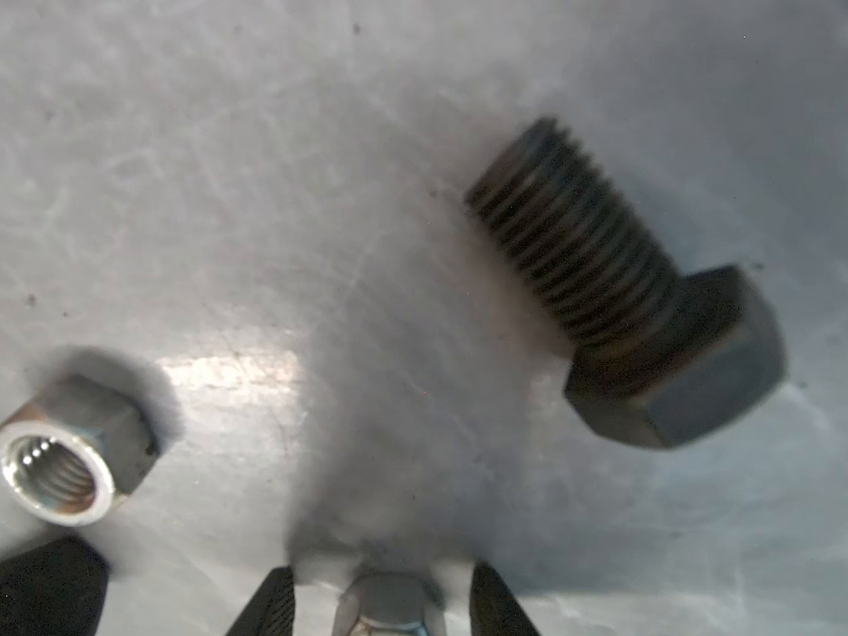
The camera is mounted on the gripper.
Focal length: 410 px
Sweeping the small silver nut near (390, 632) farther from the black screw near (628, 285): fingers go on which side of the small silver nut near (390, 632), left or right, in the camera view? Answer: Right.
Cutting the print down the middle and keeping only the left piece, would you still have most of the black screw near (628, 285)? Answer: No.
If the black screw near (628, 285) and the small silver nut near (390, 632) were towed in a line straight toward the camera, would the black screw near (628, 285) be in front? Answer: Yes.
